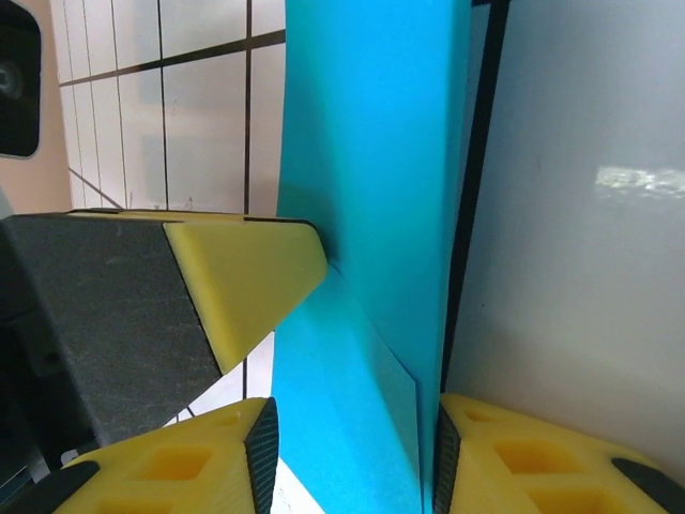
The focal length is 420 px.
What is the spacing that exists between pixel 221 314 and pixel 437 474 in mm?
55

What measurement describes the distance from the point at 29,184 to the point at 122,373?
602 millimetres

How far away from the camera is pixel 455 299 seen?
0.09 meters

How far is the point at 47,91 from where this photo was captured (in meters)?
0.53

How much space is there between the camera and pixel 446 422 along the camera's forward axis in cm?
7.6

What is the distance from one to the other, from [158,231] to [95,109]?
35.7 centimetres

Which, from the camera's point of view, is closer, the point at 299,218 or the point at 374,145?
the point at 374,145

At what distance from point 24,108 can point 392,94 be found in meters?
0.11

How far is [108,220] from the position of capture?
87 millimetres

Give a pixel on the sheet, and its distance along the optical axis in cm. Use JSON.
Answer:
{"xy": [375, 161], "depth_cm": 9.7}

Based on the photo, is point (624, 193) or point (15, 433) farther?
point (15, 433)

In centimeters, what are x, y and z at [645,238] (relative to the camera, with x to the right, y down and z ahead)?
(4.7, -0.4, 6.4)

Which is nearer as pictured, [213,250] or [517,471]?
[517,471]

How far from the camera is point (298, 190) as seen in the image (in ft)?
0.43

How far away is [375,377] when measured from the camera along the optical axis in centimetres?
10.8

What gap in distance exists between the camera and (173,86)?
0.697 feet

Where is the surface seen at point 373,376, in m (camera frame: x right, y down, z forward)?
(0.008, 0.029, 0.108)

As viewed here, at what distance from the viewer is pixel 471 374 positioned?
0.305ft
